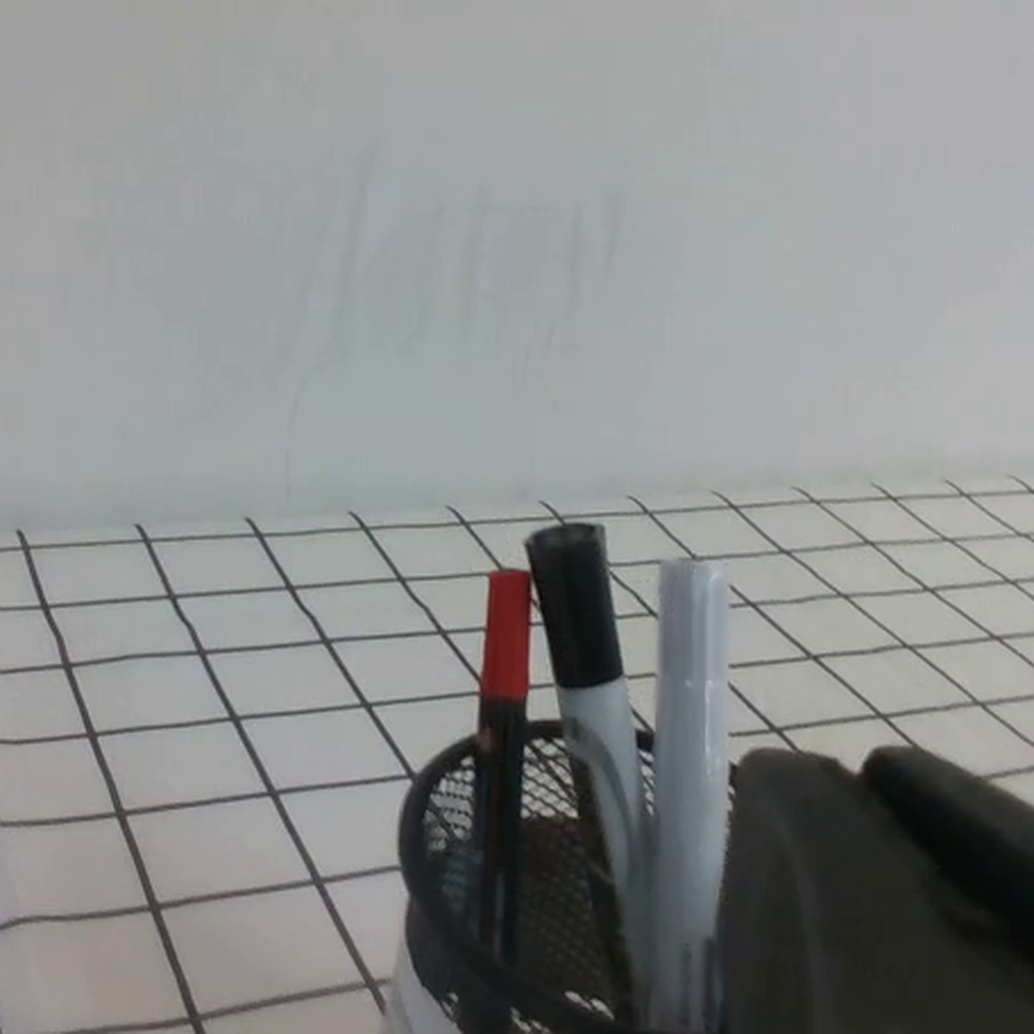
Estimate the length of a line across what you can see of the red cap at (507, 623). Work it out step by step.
Real span ~ 2.6 cm
Edge pixels: (503, 696), (510, 572)
Span in the image = sqrt((510 - 503)**2 + (696 - 572)**2) = 124 px
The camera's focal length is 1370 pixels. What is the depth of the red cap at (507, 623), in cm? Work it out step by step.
Depth = focal length * real span / span in the image = 1370 * 2.6 / 124 = 28.7 cm
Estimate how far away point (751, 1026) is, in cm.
7.2
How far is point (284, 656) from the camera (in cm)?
51.3
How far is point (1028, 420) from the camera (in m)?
0.726
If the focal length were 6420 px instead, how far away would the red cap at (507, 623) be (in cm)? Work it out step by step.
Depth = focal length * real span / span in the image = 6420 * 2.6 / 124 = 134.6 cm
